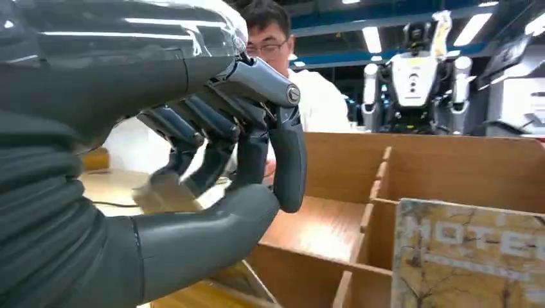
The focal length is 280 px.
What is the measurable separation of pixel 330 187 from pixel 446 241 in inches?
5.96

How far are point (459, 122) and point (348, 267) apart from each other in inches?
78.20

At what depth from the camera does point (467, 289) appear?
10.9cm

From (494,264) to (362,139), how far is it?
14.7 centimetres

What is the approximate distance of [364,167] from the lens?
243 millimetres

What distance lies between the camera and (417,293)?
0.385 feet

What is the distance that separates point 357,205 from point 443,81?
188.3 centimetres

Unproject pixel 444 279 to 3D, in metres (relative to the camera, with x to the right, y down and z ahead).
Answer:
(0.069, 0.051, 0.112)

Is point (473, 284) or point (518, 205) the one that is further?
point (518, 205)

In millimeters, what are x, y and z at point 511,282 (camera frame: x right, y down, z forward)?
(88, 48, 102)

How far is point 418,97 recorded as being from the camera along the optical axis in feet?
5.626

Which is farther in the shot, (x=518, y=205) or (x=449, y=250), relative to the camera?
(x=518, y=205)

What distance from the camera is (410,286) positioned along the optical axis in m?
0.118

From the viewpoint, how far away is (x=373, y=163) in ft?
0.787

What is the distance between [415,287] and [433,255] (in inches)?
0.67

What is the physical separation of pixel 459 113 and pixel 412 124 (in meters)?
0.275

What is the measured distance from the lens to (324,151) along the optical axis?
0.256 metres

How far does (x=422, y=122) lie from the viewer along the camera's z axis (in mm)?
1834

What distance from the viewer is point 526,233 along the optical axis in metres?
0.098

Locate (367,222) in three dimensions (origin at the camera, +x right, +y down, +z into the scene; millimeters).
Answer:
(51, 38, 155)
